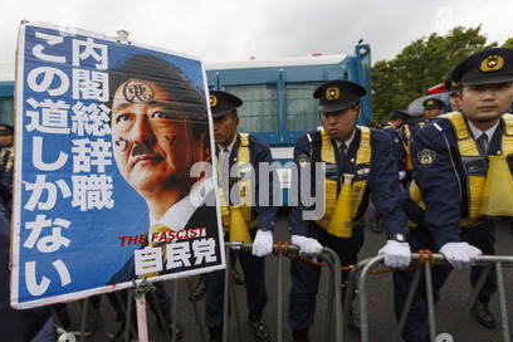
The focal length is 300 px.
<question>Camera distance of the white glove near (x=460, y=254) (cm)? A rough figure will do. Spell it out.</question>
<answer>One hundred four centimetres.</answer>
<question>the depth at the police officer near (x=335, y=224) (cm)? A rough figure will do. Spell it out.</question>
<answer>One hundred thirty-nine centimetres.</answer>
<question>I'd like to know the width of the poster with man's face near (x=110, y=166). I need it in cm. A rough figure will do. Spell it out.</question>
<answer>Fifty-eight centimetres.</answer>
<question>Set the gripper width for the white glove near (x=460, y=254): how wide is it (cm)? A rough figure will do. Spell it out.</question>
<answer>Nine centimetres.</answer>
